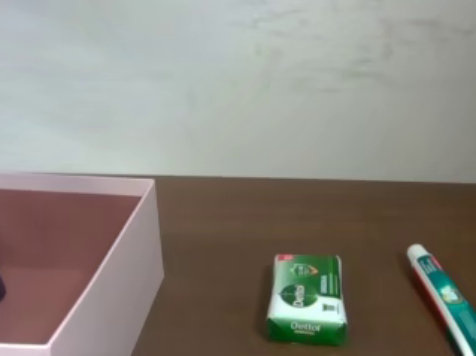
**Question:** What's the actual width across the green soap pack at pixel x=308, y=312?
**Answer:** 5.3 cm

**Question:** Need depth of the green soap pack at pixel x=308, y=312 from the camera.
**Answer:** 34.7 cm

